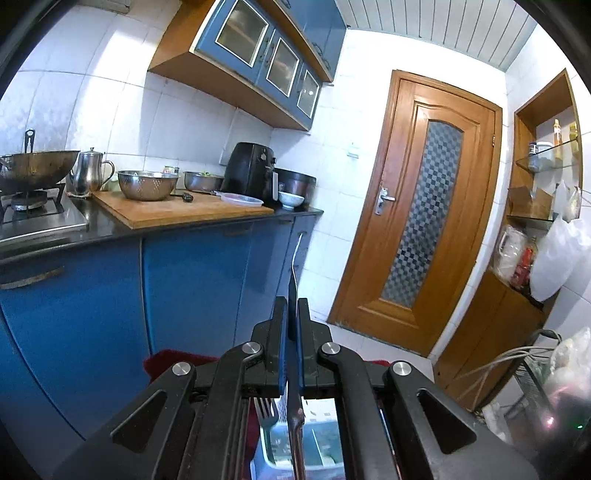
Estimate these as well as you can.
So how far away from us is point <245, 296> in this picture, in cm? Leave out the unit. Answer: 98.1
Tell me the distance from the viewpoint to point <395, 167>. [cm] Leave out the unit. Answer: 131.8
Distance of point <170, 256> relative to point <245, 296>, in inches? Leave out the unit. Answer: 19.9
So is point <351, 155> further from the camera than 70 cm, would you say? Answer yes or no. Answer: Yes.
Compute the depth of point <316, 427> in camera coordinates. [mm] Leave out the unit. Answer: 209
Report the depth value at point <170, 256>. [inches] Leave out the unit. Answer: 20.7
